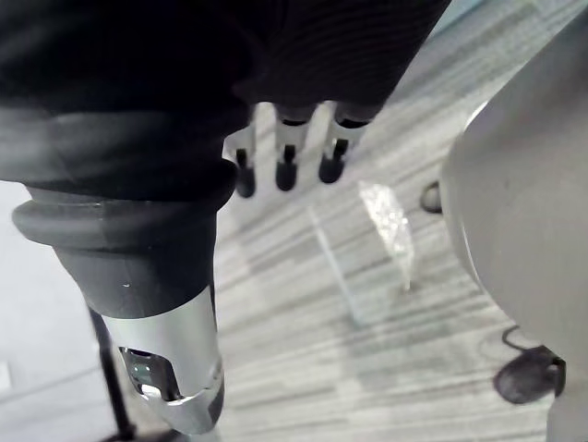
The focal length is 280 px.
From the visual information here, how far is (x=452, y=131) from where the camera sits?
57.8cm

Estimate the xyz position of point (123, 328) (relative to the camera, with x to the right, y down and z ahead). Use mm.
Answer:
(-40, 25, 63)

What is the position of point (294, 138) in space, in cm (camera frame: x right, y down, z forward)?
(0.0, -3.9, 13.4)

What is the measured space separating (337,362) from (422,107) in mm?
636

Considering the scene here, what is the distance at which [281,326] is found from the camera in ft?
2.643

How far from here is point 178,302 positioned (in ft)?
0.215

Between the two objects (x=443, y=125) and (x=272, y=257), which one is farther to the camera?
(x=272, y=257)

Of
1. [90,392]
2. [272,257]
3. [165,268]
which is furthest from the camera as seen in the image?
[90,392]

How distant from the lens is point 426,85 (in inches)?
23.65

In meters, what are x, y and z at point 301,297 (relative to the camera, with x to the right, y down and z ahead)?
(0.019, 0.211, 0.767)

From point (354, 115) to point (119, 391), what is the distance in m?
1.439

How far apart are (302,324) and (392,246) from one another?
330mm

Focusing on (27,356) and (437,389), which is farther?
(27,356)

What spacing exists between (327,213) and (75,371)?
113.3cm

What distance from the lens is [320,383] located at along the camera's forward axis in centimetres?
74.1

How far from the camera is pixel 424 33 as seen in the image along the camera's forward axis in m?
0.078

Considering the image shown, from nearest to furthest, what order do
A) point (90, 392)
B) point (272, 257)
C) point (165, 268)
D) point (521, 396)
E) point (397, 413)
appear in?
point (165, 268)
point (521, 396)
point (397, 413)
point (272, 257)
point (90, 392)

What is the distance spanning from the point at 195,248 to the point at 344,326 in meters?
0.707

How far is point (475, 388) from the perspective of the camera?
56.0cm

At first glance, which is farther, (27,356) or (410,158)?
(27,356)

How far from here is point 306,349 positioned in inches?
29.95

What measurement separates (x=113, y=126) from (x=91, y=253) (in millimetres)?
26

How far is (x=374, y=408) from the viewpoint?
667 mm
